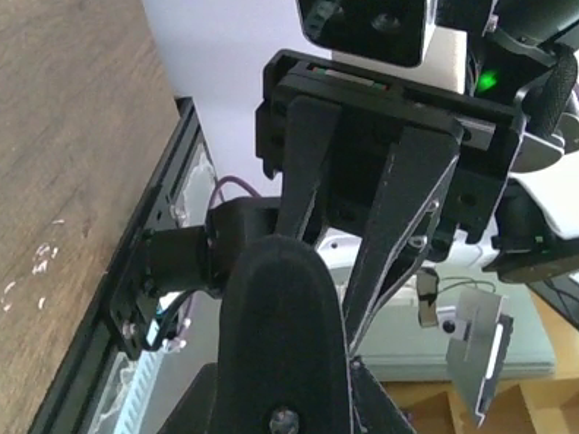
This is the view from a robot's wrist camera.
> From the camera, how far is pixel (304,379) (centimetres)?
about 7.1 centimetres
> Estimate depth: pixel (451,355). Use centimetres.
about 113.4 centimetres
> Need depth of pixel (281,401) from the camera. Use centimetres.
about 7.1 centimetres
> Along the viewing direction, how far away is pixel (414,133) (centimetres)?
about 19.7 centimetres
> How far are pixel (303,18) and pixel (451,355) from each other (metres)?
about 1.052 metres
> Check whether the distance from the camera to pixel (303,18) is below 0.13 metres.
no
